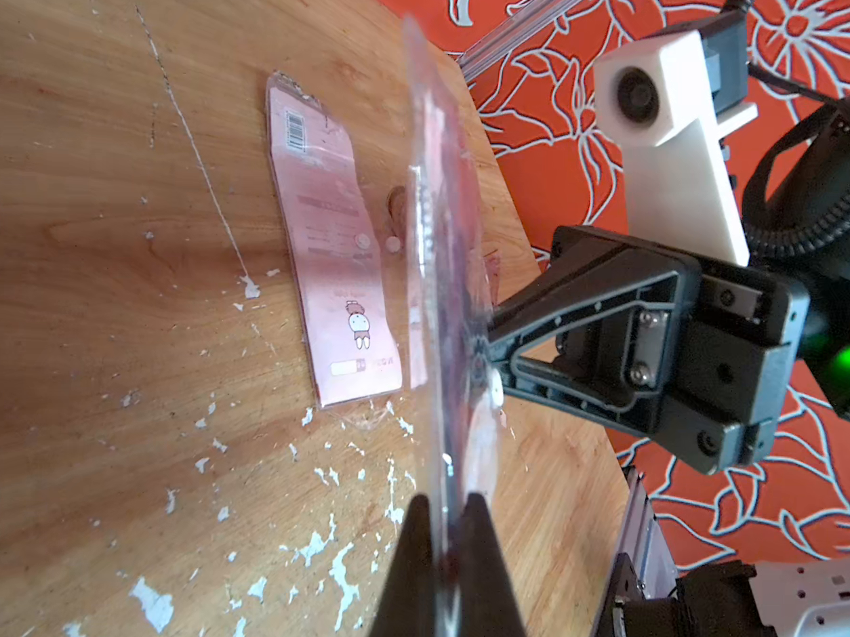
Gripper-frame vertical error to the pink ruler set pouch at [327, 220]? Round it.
Down 4 cm.

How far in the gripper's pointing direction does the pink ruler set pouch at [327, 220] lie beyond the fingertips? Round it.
25 cm.

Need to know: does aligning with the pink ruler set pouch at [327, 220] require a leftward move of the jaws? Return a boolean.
True

